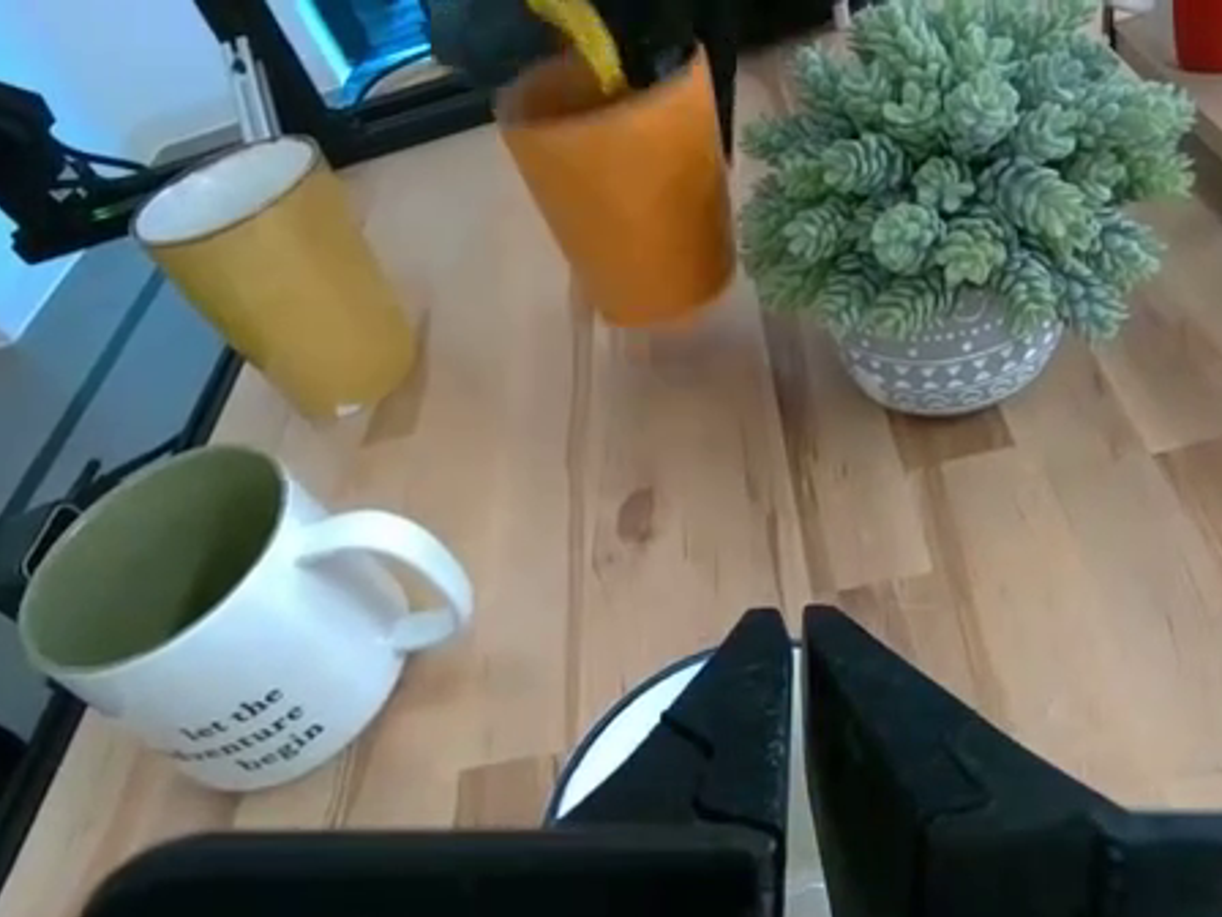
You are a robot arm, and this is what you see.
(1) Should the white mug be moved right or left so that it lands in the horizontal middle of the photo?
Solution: Right.
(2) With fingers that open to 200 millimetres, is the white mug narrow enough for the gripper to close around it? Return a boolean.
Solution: True
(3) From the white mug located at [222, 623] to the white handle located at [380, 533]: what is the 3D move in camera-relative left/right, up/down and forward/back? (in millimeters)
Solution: Right by 41 millimetres / up by 26 millimetres / forward by 19 millimetres.
